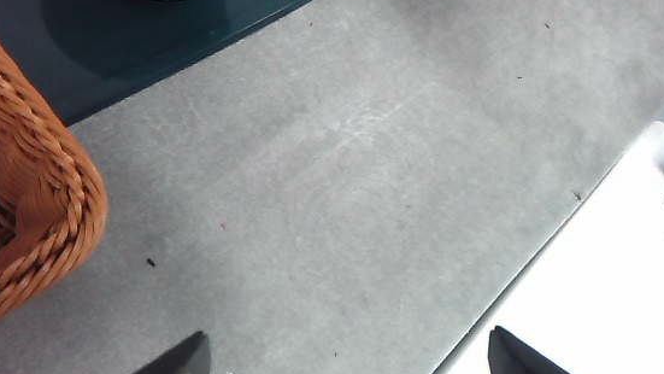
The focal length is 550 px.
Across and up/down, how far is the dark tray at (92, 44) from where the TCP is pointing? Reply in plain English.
The horizontal and vertical correction to target the dark tray at (92, 44) is 14.5 centimeters left and 5.2 centimeters up.
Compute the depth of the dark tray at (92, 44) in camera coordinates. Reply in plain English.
The distance between the lens and the dark tray at (92, 44) is 30.6 centimeters.
